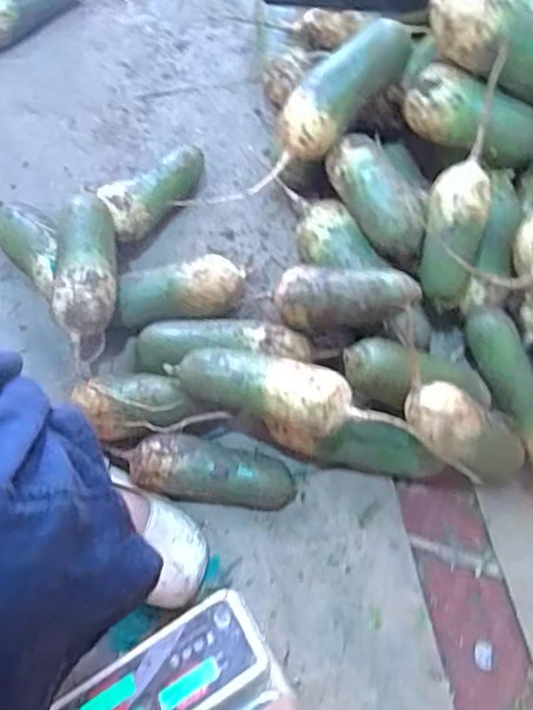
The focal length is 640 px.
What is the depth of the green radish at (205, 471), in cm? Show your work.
Edges: (115, 454), (293, 498)
Real span ≈ 18.6 cm
Apparent span = √((293 - 115)² + (498 - 454)²) = 183 px
Depth = focal length · real span / apparent span = 640 · 18.6 / 183 = 65.0 cm
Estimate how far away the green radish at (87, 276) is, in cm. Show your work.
Edges: (93, 193), (77, 361)
Real span ≈ 17.3 cm
Apparent span = √((93 - 77)² + (361 - 193)²) = 169 px
Depth = focal length · real span / apparent span = 640 · 17.3 / 169 = 65.5 cm
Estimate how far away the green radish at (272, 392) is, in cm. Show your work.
Edges: (184, 355), (355, 409)
Real span ≈ 17.2 cm
Apparent span = √((355 - 184)² + (409 - 355)²) = 179 px
Depth = focal length · real span / apparent span = 640 · 17.2 / 179 = 61.5 cm
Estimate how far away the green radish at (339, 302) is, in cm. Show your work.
Edges: (273, 293), (420, 301)
Real span ≈ 14.7 cm
Apparent span = √((420 - 273)² + (301 - 293)²) = 147 px
Depth = focal length · real span / apparent span = 640 · 14.7 / 147 = 64.0 cm
